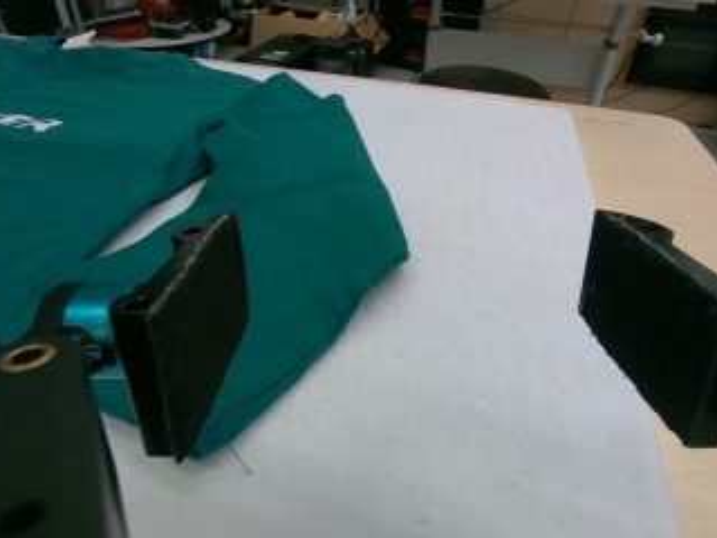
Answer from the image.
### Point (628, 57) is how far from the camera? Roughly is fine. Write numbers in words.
One thousand five hundred twenty-nine millimetres

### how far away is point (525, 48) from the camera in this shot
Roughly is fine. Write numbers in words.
One thousand three hundred ninety-two millimetres

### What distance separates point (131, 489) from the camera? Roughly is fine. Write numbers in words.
One hundred thirty-four millimetres

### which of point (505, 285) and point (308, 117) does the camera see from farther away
Point (308, 117)

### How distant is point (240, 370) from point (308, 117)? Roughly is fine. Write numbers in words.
Two hundred twelve millimetres

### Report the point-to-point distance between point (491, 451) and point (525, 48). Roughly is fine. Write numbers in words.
One thousand four hundred ninety-seven millimetres

